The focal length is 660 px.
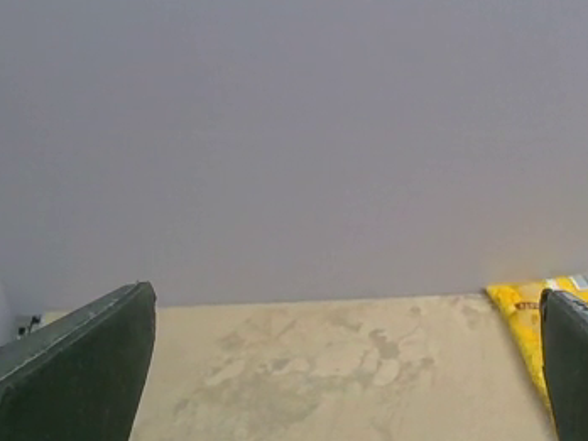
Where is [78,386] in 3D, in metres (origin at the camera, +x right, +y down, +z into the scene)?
(-0.035, 0.027, 0.116)

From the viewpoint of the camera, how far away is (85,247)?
0.776 metres

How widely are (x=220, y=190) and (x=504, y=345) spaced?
38.1 cm

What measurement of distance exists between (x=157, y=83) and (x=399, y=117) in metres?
0.245

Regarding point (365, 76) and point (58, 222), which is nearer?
point (365, 76)

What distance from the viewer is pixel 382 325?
805 mm

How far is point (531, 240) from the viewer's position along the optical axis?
79.6 centimetres

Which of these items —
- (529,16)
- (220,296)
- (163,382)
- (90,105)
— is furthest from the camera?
(220,296)

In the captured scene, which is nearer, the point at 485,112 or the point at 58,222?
the point at 485,112

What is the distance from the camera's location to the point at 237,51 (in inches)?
25.06

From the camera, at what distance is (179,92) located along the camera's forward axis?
66.1 cm

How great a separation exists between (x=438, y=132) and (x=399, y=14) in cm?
14.2

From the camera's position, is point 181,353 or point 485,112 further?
point 181,353

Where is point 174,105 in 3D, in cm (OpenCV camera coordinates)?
(-11.7, -11.5, 67.0)

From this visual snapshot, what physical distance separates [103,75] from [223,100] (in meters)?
0.114

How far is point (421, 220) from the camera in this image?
77.0 cm

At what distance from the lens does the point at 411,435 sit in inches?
27.02

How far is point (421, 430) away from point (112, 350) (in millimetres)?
619

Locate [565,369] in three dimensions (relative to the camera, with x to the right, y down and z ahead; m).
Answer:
(0.052, 0.029, 0.123)

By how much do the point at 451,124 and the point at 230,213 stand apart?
265mm

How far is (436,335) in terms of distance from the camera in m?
0.789

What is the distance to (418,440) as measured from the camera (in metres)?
0.681

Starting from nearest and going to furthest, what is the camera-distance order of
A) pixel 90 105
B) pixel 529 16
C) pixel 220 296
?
pixel 529 16, pixel 90 105, pixel 220 296
